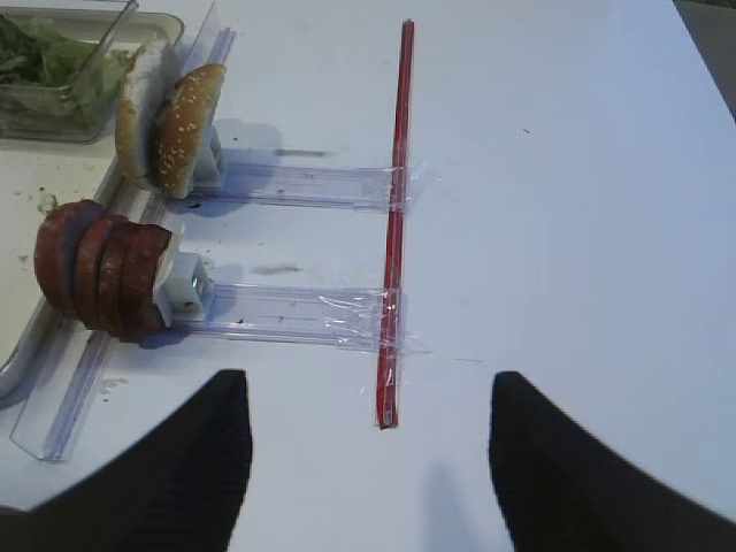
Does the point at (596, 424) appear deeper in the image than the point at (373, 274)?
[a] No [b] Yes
a
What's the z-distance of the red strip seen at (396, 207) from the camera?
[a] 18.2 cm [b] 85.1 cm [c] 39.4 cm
c
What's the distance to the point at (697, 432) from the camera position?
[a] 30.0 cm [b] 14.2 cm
a
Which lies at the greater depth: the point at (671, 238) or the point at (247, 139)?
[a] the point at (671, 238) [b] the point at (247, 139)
b
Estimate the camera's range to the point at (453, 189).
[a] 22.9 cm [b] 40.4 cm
b
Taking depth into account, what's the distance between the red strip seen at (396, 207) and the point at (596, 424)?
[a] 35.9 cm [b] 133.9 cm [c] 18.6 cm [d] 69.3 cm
c
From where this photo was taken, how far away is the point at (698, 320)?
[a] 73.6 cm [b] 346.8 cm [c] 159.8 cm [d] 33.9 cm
d
